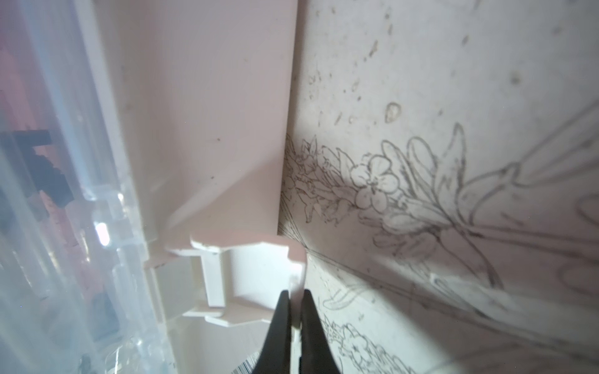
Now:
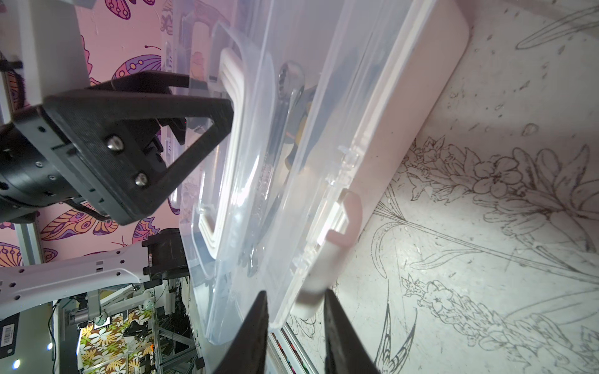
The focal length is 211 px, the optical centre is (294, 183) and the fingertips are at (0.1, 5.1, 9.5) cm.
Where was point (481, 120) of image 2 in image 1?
[342, 108]
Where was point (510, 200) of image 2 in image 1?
[393, 215]
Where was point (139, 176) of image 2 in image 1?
out of view
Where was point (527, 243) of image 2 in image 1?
[423, 276]
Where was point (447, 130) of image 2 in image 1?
[316, 128]
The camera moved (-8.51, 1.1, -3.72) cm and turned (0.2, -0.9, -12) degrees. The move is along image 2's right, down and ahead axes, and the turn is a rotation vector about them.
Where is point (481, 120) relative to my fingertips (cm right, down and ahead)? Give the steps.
Same point in image 1: (342, 108)
Lens distortion: small
Without the rotation = (342, 108) rotated by (-0.2, 0.9, 12) degrees = (360, 120)
Shift in x = 360 - 481 = -121 px
Pixels from centre = 360 - 294 = 66 px
Depth = (focal length · move right - pixels from centre · move ahead) / shift = (211 · (-8.51) - 66 · (-3.72)) / (-121) = (-1795.61 - (-245.52)) / (-121) = -1550.09 / (-121) = 12.8 cm
Right of the camera ≈ 11.4 cm
Down from the camera ≈ -3.6 cm
From the fingertips = (right, down, depth) - fingertips = (11.4, -3.6, 12.8) - (0.1, 5.1, 9.5) = (11.3, -8.7, 3.3) cm
Would closing now pinch that exact spot? no
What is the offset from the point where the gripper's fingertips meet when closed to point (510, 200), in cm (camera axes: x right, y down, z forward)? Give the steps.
Same point in image 1: (393, 215)
Lens distortion: small
Without the rotation = (393, 215) rotated by (-0.2, 0.9, 12) degrees = (388, 236)
Shift in x = 388 - 510 = -122 px
Pixels from centre = 388 - 294 = 94 px
Depth = (focal length · move right - pixels from centre · move ahead) / shift = (211 · (-8.51) - 94 · (-3.72)) / (-122) = (-1795.61 - (-349.68)) / (-122) = -1445.93 / (-122) = 11.9 cm
Right of the camera = (x - centre x) · depth / focal length = (510 - 294) · 11.9 / 211 = 12.2 cm
Down from the camera = (y - centre y) · depth / focal length = (200 - 183) · 11.9 / 211 = 1.0 cm
From the fingertips = (right, down, depth) - fingertips = (12.2, 1.0, 11.9) - (0.1, 5.1, 9.5) = (12.1, -4.1, 2.4) cm
Would closing now pinch that exact spot? no
